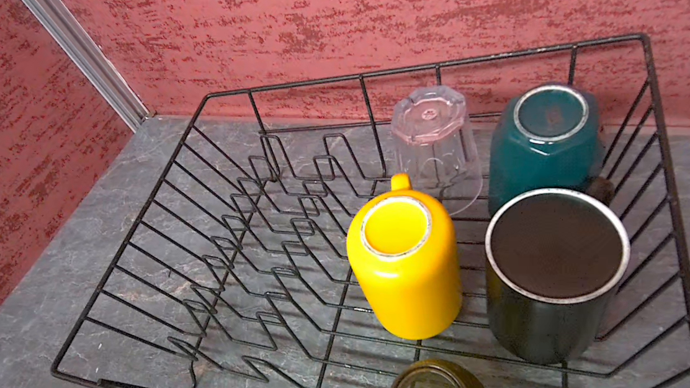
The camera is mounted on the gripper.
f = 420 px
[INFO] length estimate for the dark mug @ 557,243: 0.116m
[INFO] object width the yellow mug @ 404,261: 0.074m
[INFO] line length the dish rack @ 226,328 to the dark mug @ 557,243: 0.338m
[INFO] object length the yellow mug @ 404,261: 0.114m
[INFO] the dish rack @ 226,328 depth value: 0.461m
